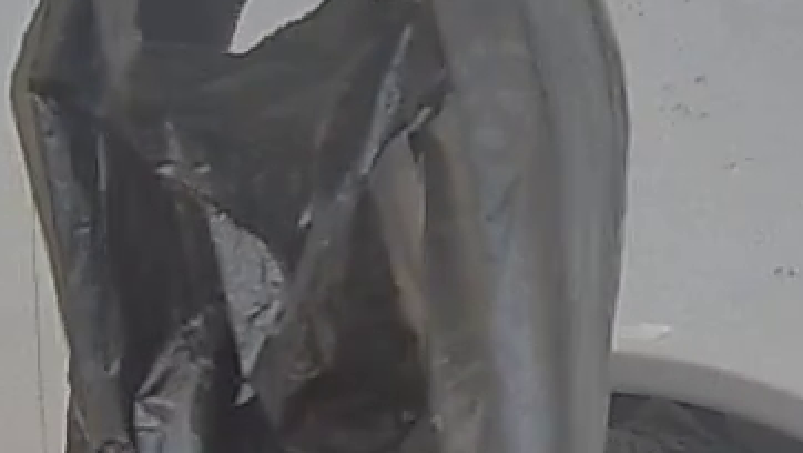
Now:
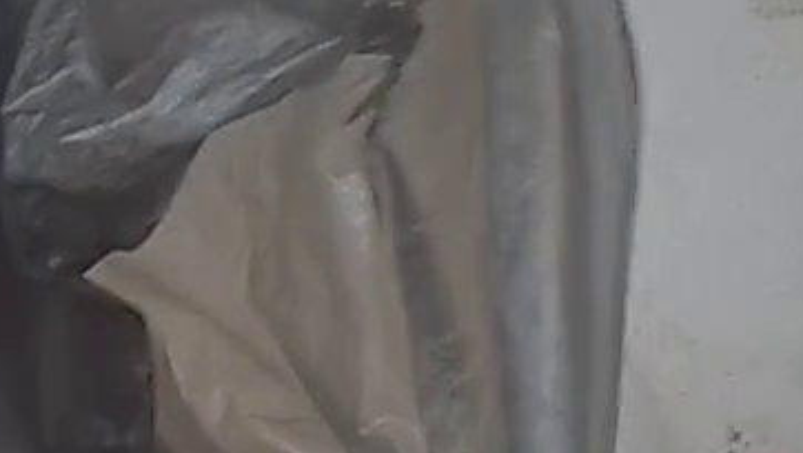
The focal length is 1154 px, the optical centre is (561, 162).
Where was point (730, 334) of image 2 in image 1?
out of view
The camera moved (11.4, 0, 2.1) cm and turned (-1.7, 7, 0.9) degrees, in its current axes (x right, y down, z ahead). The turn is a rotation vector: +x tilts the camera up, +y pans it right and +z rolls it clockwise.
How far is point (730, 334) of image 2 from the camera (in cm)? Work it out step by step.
In image 1: out of view, so can't triangulate
Depth by eye ≈ 41.2 cm
